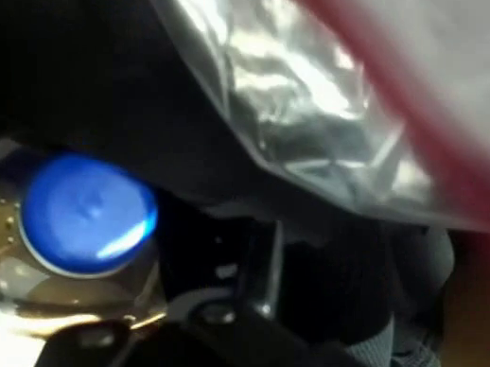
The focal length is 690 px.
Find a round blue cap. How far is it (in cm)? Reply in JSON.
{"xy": [89, 214], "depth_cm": 16.6}
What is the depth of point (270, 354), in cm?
10.1
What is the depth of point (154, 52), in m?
0.16
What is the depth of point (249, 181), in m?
0.17
